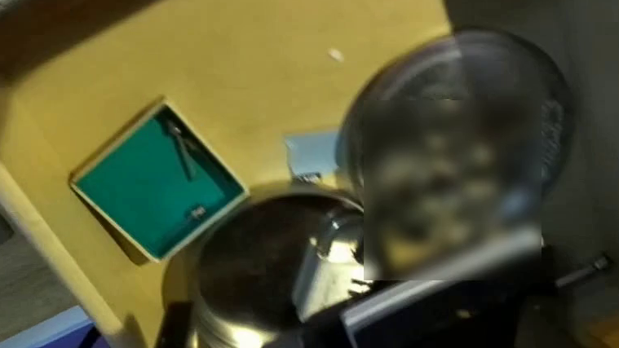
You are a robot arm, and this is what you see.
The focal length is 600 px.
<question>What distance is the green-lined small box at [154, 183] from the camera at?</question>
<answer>About 13.6 in.</answer>
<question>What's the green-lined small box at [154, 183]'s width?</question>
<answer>Just about 2.9 in.</answer>
